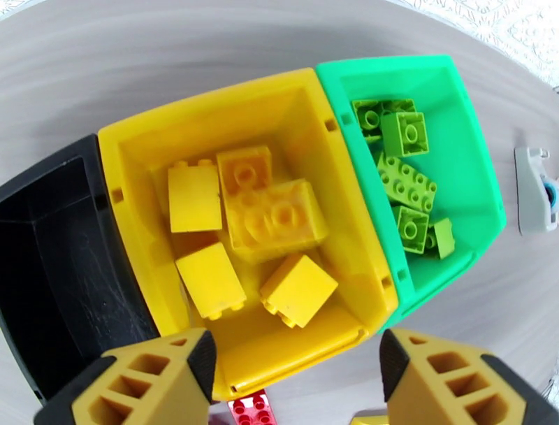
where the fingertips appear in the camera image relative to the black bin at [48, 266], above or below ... below
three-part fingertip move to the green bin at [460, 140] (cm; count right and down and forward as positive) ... 13, -4, 14
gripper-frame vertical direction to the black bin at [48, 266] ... down
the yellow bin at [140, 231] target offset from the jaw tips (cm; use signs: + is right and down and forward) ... -7, -2, 5
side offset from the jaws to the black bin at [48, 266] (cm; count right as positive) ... -19
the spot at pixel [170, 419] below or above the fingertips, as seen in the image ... below
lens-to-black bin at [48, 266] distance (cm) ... 16
